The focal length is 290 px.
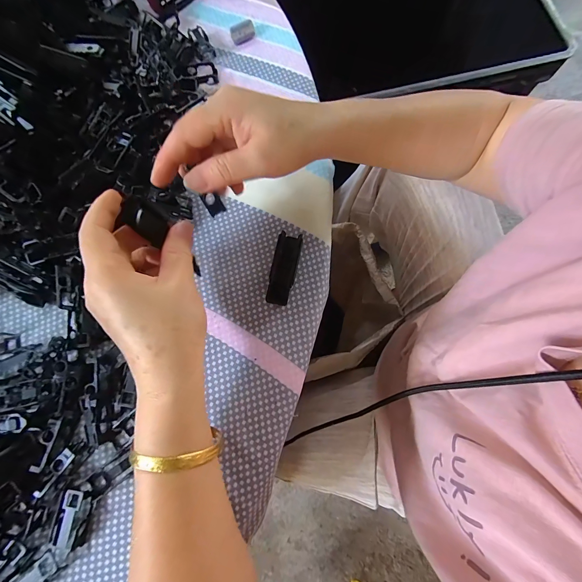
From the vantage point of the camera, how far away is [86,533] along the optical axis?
0.216 metres

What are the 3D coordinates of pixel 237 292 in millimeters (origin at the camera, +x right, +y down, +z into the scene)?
(-48, 1, 259)

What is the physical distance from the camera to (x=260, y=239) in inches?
10.67

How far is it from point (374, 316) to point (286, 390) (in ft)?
1.161

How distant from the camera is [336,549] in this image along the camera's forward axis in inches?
35.19

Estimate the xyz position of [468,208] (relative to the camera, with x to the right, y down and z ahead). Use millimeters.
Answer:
(222, -103, 363)

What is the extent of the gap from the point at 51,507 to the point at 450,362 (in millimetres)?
338

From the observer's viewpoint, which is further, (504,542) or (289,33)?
(289,33)

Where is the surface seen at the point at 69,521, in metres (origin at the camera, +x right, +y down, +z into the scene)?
(-0.164, 0.170, 0.215)

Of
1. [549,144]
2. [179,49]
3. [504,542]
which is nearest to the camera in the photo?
[504,542]

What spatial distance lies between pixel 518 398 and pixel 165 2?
51.3 centimetres

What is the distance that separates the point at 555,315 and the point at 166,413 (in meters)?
0.249

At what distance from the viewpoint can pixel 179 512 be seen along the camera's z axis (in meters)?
0.163

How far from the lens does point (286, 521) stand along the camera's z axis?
91.6 cm

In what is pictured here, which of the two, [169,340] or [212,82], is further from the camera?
[212,82]

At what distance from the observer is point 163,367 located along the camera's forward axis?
16.3cm

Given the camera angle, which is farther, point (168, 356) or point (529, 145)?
point (529, 145)

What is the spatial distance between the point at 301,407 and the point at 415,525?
0.287 meters

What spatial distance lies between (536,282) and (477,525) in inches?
6.62

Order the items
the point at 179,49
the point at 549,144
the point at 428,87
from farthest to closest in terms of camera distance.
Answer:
1. the point at 428,87
2. the point at 179,49
3. the point at 549,144

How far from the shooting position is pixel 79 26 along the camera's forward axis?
28.8 cm

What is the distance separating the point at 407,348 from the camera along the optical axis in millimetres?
378

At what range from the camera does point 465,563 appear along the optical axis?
182 millimetres
